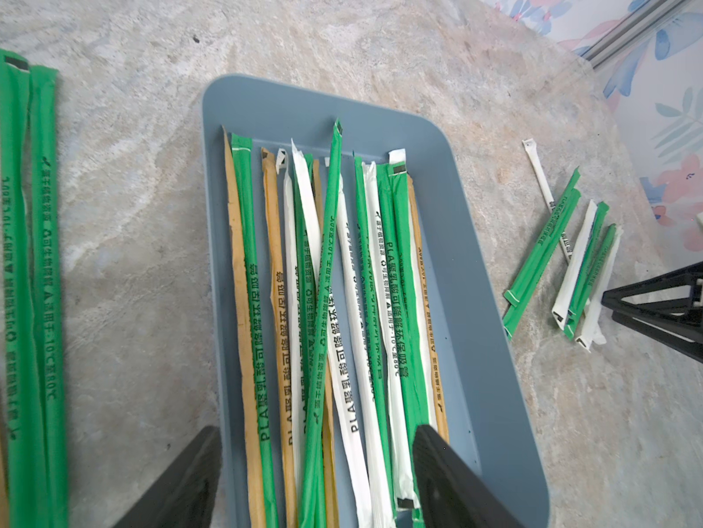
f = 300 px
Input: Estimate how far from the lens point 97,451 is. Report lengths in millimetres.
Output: It's about 121 mm away.
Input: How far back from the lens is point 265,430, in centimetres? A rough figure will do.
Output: About 15 cm.
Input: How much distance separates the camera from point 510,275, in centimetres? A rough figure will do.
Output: Point 510,275 sits about 31 cm away.
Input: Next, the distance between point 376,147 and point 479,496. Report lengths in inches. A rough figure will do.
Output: They're about 9 in apart.
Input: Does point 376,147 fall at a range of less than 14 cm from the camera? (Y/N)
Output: N
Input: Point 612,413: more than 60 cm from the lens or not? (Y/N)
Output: N
